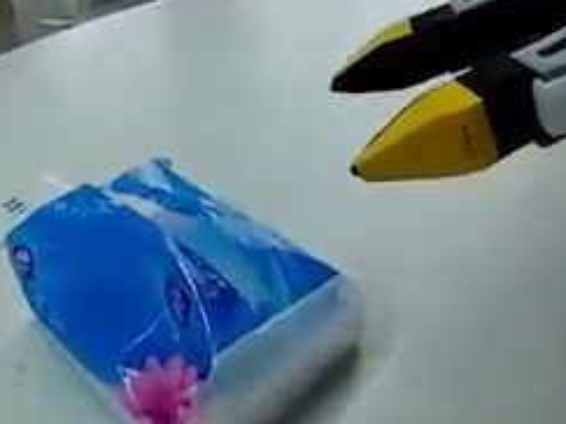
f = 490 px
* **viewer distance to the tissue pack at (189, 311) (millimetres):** 163
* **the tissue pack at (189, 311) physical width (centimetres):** 8.9
